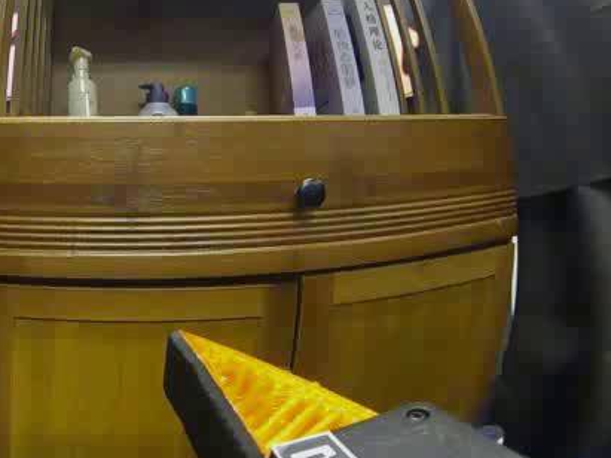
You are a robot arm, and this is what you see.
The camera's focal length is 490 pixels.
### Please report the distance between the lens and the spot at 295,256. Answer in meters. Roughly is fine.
0.41 m

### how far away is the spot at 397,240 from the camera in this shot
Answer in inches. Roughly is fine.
18 in

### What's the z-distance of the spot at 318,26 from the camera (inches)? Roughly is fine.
29 in

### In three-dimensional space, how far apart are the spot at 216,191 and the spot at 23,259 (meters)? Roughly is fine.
0.17 m

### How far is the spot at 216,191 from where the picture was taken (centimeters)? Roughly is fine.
38 cm

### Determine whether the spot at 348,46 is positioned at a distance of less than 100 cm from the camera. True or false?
true

